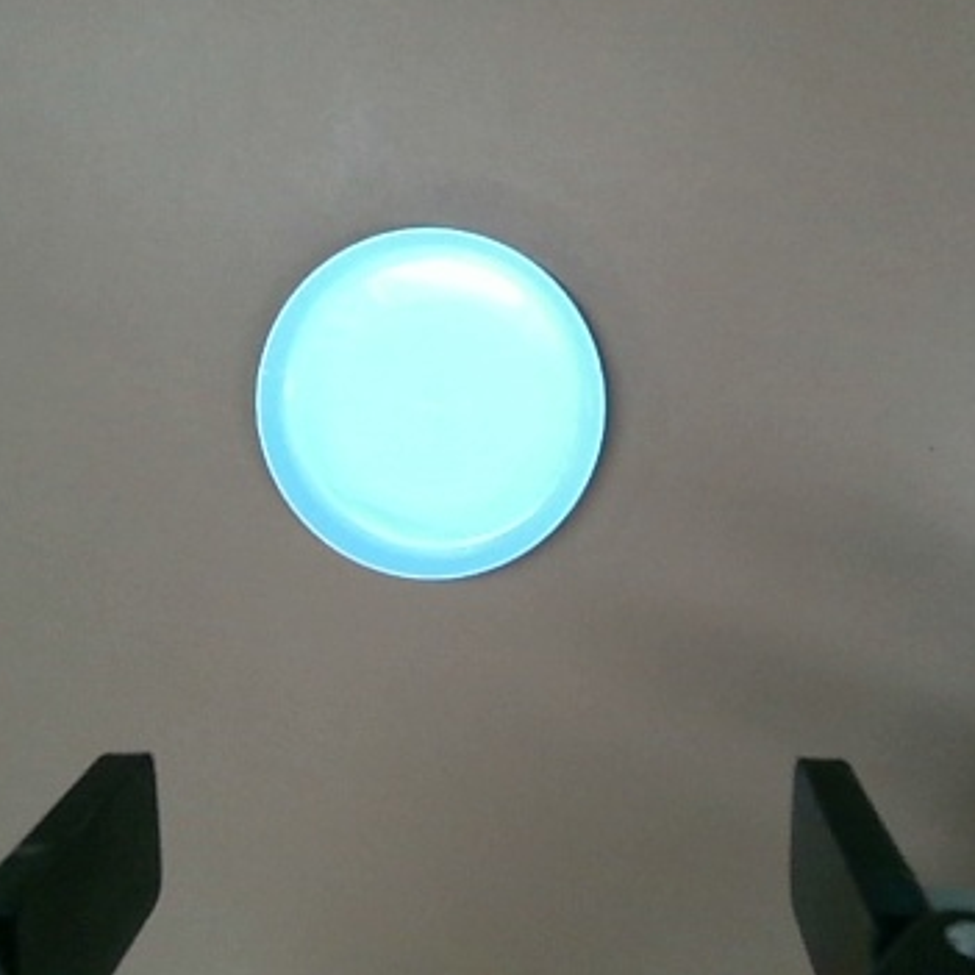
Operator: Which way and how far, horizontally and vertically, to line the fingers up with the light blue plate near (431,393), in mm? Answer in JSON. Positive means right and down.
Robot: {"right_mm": -49, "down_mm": -36}
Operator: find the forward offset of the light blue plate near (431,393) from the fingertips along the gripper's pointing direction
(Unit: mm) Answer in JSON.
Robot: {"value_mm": 417}
